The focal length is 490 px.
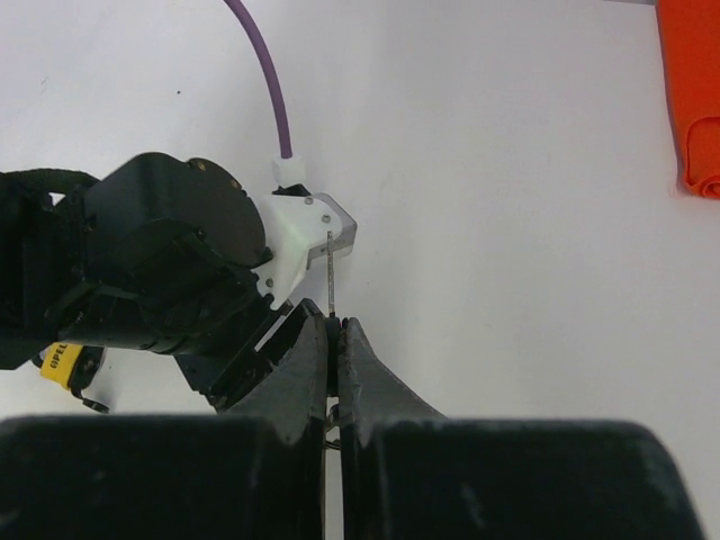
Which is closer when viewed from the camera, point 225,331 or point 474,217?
point 225,331

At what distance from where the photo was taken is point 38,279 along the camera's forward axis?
0.673 feet

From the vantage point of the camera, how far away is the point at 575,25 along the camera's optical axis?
0.591 metres

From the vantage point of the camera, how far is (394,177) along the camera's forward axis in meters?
0.508

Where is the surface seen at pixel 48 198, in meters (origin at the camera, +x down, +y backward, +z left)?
(-0.036, -0.234, 0.155)

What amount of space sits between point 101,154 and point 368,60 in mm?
325

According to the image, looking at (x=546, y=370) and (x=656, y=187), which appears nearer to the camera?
(x=546, y=370)

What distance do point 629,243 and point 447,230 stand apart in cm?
17.2

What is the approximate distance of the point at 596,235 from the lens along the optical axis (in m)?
0.477

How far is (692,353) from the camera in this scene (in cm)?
42.9

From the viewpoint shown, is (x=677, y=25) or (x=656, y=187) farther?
(x=677, y=25)

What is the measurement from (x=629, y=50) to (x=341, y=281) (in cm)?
43.8

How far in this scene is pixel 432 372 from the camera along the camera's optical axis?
1.401ft

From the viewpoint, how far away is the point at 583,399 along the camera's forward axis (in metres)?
0.416

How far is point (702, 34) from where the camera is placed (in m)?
0.562

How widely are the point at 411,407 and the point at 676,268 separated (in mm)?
478

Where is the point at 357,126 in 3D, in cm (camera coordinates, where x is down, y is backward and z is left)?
(-15.8, -53.6, 0.3)

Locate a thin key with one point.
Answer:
[330,270]
